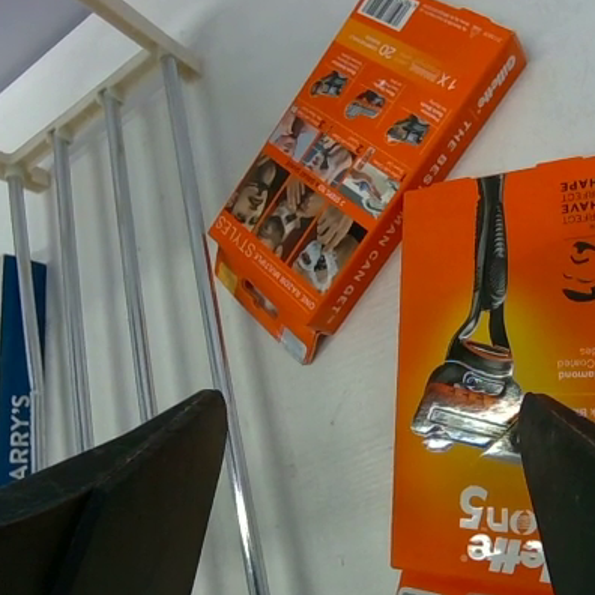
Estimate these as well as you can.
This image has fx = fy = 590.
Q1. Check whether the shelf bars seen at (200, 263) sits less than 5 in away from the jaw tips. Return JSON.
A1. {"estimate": false}

